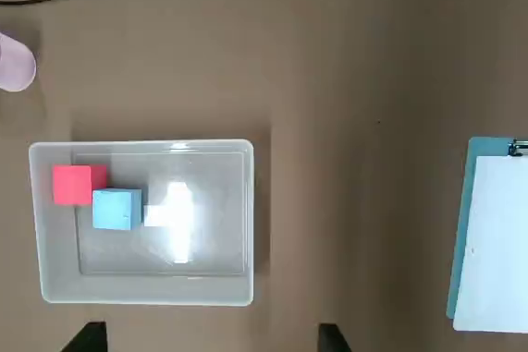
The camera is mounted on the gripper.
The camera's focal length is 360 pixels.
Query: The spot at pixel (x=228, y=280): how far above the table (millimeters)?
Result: 15mm
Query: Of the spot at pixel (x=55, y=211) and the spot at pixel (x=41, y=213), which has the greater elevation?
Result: The spot at pixel (x=41, y=213)
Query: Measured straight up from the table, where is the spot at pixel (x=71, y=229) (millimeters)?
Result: 19mm
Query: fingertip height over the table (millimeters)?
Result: 455mm
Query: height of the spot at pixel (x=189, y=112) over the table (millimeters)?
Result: 0mm
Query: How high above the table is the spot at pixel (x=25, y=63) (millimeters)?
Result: 31mm
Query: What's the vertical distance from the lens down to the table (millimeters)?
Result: 602mm
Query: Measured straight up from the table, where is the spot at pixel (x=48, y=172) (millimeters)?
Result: 70mm
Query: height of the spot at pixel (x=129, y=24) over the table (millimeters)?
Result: 0mm
